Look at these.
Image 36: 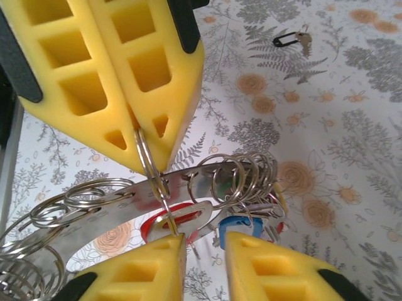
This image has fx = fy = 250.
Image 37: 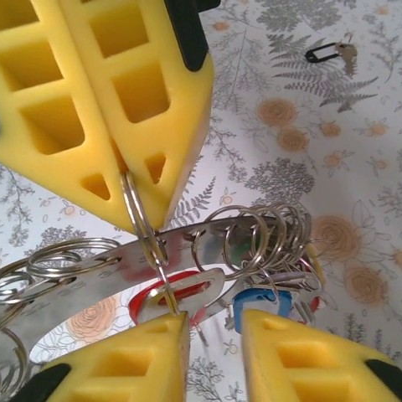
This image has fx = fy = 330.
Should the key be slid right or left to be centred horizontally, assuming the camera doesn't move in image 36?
left
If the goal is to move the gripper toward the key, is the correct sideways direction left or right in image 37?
right
